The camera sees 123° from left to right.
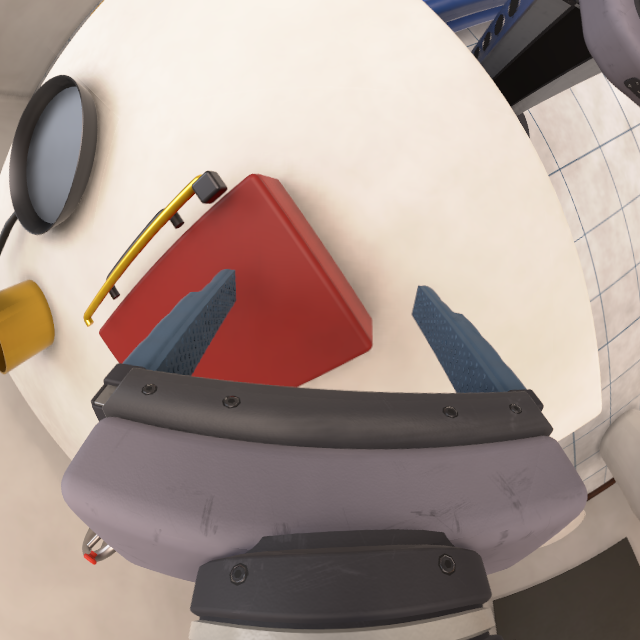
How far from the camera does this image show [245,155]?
0.27 m

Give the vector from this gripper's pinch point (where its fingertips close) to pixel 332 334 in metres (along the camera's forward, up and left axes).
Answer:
(0.043, -0.032, -0.006)

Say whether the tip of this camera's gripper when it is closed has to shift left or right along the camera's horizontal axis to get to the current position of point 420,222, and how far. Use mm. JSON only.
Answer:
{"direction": "right", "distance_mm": 95}

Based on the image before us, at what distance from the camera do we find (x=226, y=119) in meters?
0.26

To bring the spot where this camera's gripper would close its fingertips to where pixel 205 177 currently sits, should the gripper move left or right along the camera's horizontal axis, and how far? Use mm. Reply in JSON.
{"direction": "left", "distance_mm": 88}

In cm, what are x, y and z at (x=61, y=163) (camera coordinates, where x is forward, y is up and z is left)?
(29.4, 24.5, 40.5)

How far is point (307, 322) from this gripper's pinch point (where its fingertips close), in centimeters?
5.0

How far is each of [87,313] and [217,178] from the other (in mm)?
217

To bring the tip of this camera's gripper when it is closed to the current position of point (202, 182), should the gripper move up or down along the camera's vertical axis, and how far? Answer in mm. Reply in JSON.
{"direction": "up", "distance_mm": 81}

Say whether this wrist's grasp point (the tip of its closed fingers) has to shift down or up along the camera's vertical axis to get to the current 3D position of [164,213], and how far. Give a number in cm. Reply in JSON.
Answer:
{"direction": "up", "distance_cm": 6.6}

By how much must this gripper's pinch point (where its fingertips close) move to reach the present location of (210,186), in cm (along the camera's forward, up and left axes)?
(-1.6, 7.7, 8.4)

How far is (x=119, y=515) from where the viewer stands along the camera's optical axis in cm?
3.9

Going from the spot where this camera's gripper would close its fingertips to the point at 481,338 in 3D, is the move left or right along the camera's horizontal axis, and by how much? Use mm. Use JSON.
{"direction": "right", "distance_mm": 78}

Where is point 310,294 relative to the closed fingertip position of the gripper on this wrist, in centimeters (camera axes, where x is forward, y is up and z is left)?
(3.3, 0.1, 1.2)

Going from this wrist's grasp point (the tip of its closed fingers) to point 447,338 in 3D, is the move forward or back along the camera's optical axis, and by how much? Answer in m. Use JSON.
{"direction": "back", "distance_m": 0.056}

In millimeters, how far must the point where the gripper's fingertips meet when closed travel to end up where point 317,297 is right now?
33

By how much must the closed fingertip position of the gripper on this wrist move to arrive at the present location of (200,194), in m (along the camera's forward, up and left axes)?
(-0.013, 0.073, 0.093)

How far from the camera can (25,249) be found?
37.0cm
